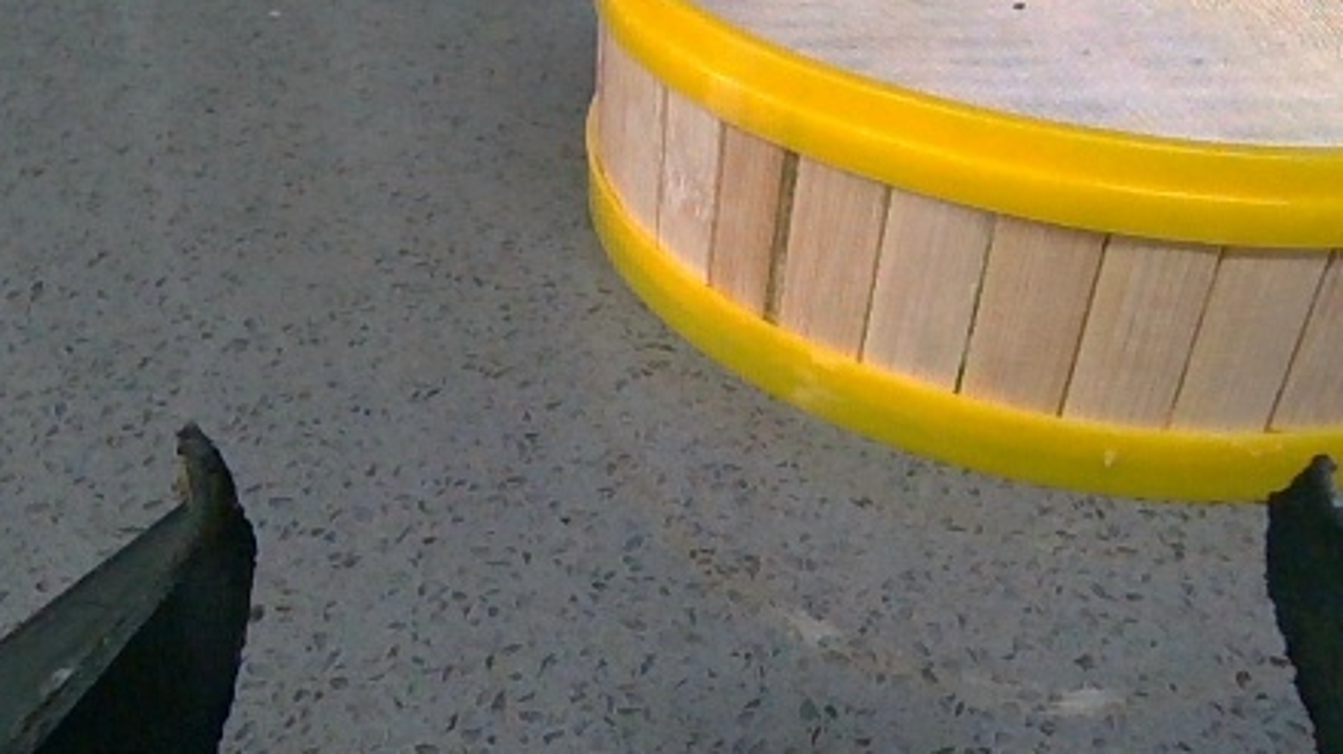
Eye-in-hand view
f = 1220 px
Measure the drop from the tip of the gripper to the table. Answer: 7.1 cm.
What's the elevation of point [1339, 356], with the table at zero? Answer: 2.9 cm.
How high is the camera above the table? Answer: 14.2 cm.
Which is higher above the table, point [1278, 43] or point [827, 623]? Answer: Point [1278, 43].
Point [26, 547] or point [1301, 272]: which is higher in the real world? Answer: Point [1301, 272].
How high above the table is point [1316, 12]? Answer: 3.8 cm.
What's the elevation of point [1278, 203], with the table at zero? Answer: 5.9 cm.
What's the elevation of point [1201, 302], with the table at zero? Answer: 4.0 cm.
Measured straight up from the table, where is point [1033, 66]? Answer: 2.9 cm.
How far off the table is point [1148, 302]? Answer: 3.9 cm.
